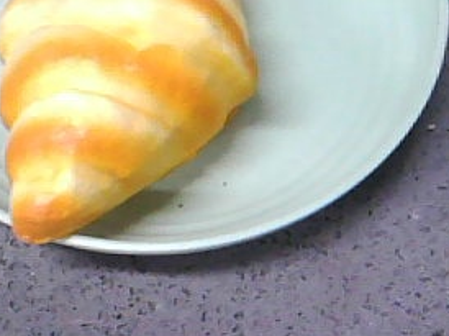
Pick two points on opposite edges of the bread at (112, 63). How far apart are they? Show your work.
Physical size: about 7.6 cm
Endpoints: (1, 84), (248, 38)
Size in pixels = sqrt((248 - 1)^2 + (84 - 38)^2) = 251 px
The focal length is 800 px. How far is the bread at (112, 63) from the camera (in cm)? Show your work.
Depth = focal length * physical size / size in pixels = 800 * 7.6 / 251 = 24.2 cm
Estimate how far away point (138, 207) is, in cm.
26.7
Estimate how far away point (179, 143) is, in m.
0.246
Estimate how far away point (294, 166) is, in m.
0.276
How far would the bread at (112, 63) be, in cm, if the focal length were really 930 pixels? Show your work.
Depth = focal length * physical size / size in pixels = 930 * 7.6 / 251 = 28.2 cm
